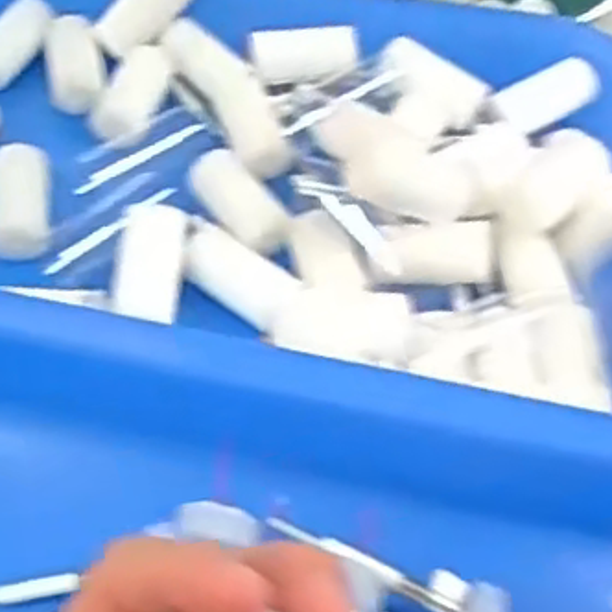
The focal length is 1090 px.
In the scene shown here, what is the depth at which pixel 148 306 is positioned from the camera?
352 mm

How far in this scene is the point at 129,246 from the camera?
356 millimetres

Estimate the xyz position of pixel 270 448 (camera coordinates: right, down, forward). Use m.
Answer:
(-0.010, 0.038, 0.289)

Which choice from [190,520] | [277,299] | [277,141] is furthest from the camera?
[277,141]

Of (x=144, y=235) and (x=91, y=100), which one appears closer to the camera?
(x=144, y=235)

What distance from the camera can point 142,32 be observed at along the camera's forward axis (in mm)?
434

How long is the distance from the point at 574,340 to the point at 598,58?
0.14 meters

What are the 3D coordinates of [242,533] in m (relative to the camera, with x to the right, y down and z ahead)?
(-0.016, 0.059, 0.276)

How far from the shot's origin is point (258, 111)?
0.42 meters

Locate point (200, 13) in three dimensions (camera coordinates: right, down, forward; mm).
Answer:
(-43, -117, 443)

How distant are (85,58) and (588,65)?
19.7 cm

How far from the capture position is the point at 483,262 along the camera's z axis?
1.227 feet

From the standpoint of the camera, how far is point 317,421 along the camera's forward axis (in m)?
0.29

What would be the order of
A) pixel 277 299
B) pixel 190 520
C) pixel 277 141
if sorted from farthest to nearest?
pixel 277 141 → pixel 277 299 → pixel 190 520

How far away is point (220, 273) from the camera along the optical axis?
36.6 cm

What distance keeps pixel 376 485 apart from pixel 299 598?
120 mm

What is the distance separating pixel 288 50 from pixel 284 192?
0.07 m

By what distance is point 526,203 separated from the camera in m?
0.38

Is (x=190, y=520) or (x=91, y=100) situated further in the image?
(x=91, y=100)

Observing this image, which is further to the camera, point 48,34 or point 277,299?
point 48,34

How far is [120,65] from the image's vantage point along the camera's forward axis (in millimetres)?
433

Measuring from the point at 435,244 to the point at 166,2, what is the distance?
15.5 cm

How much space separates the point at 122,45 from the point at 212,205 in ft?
0.29
